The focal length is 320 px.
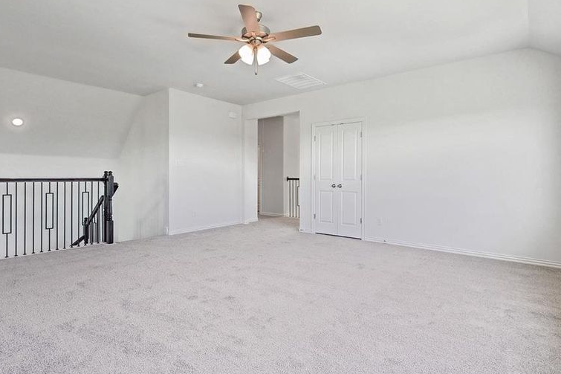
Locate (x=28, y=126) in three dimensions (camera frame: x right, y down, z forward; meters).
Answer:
(-4.73, -1.13, 5.79)

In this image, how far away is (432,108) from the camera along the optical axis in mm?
4952

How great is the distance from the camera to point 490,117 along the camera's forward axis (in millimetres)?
4500

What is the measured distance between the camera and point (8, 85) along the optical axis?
497cm

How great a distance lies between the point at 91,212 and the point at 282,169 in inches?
191

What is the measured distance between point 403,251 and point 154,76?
15.7 feet

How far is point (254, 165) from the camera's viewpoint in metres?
7.73

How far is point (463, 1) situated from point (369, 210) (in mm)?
3356

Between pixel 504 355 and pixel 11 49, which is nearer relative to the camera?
pixel 504 355

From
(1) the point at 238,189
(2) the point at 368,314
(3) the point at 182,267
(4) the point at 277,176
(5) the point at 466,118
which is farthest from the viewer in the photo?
(4) the point at 277,176

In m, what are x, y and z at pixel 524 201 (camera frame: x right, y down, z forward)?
(3.13, 0.18, 4.31)

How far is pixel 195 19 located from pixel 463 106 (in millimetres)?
3817

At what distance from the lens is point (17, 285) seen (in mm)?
3124

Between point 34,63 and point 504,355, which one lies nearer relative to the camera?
point 504,355

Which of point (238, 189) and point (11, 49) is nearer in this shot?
point (11, 49)

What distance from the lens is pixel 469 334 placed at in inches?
94.2

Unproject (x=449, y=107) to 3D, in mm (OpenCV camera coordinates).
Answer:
(2462, -1169, 4813)

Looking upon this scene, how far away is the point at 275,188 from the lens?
359 inches

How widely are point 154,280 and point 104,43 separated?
2929mm

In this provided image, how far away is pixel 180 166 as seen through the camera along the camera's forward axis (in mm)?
6163

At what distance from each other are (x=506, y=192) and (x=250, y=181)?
16.1ft

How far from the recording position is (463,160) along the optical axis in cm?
472

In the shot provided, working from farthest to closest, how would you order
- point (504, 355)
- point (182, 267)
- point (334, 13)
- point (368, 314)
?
1. point (182, 267)
2. point (334, 13)
3. point (368, 314)
4. point (504, 355)
